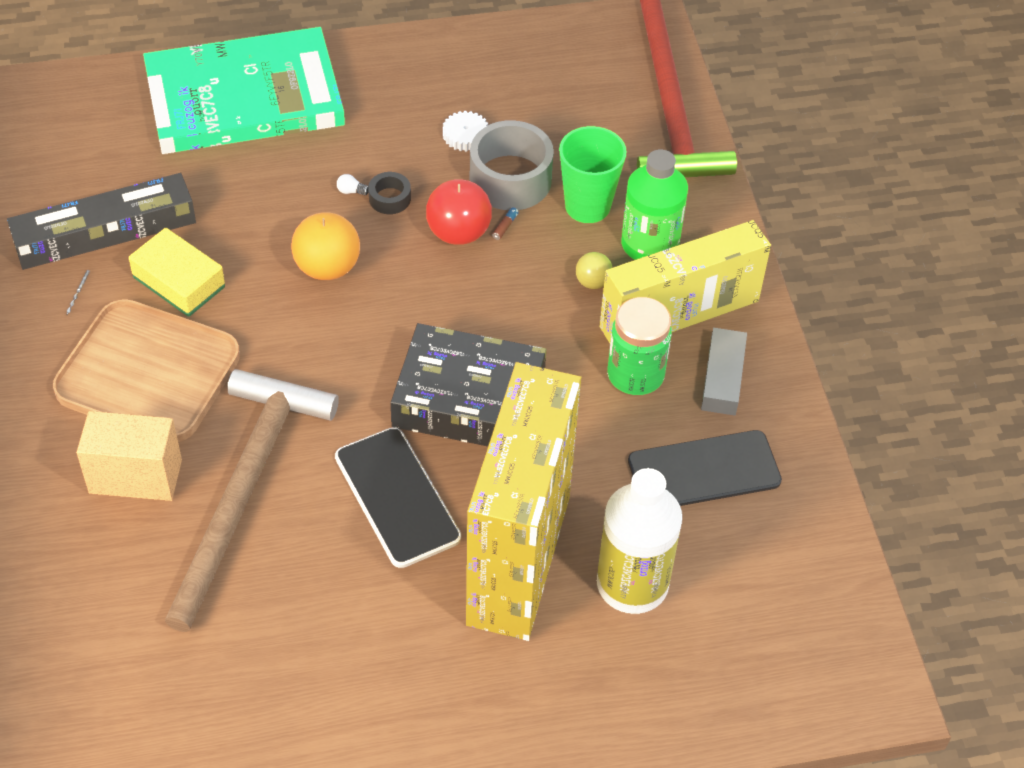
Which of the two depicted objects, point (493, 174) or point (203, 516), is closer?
point (203, 516)

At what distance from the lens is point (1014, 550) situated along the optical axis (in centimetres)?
262.6

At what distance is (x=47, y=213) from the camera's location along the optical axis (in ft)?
6.280

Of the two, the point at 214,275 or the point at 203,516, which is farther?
the point at 214,275

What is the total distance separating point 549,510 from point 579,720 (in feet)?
0.654

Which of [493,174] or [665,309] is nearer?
[665,309]

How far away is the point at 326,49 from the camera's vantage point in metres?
2.099

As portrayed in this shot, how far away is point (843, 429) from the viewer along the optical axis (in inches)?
108.23

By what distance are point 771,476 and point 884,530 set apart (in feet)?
3.041

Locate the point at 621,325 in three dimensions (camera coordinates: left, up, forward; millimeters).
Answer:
(-109, 58, 1768)

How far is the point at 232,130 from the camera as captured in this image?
6.628 ft

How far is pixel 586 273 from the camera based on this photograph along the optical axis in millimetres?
1893

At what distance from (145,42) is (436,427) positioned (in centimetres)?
168.6

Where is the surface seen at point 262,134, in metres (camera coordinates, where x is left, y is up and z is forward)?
(0.286, 0.286, 2.037)

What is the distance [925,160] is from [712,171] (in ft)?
3.953

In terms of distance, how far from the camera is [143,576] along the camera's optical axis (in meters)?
1.694

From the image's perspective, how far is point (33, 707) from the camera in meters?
1.610
